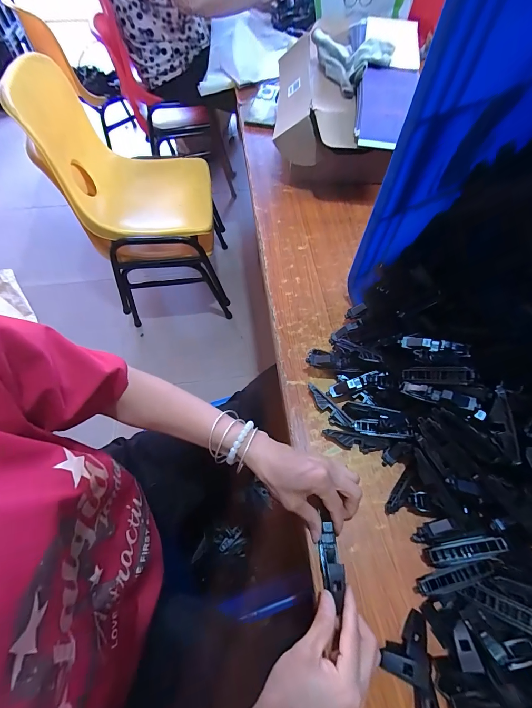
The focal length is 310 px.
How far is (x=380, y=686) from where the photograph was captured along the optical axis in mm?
289

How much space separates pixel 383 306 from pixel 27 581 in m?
0.440

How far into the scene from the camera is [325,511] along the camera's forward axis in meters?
0.338

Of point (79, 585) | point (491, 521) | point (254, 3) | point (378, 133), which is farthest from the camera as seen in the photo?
point (254, 3)

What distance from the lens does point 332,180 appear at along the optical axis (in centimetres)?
59.4

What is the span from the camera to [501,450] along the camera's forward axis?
0.327 metres

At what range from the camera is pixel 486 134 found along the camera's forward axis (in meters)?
0.342

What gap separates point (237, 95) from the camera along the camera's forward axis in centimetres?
76.0

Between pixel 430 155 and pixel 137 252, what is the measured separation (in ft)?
2.549

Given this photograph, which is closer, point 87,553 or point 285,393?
point 87,553

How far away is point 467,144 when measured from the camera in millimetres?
335

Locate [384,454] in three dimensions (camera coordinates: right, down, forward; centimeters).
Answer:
(14.8, 12.5, 38.7)

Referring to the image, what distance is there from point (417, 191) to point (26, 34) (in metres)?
1.753

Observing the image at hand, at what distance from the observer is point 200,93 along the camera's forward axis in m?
0.798

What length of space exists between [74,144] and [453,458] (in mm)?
1107

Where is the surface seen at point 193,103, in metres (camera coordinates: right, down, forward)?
(-0.264, -0.909, 1.124)

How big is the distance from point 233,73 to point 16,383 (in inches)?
36.24

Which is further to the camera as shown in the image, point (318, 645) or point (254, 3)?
point (254, 3)

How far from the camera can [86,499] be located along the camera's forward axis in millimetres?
253

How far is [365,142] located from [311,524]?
0.554 m

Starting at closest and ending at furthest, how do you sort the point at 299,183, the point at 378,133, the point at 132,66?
the point at 378,133
the point at 299,183
the point at 132,66

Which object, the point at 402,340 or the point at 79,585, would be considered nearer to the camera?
the point at 79,585

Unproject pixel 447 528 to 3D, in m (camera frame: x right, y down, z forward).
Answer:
(0.190, 0.183, 0.325)
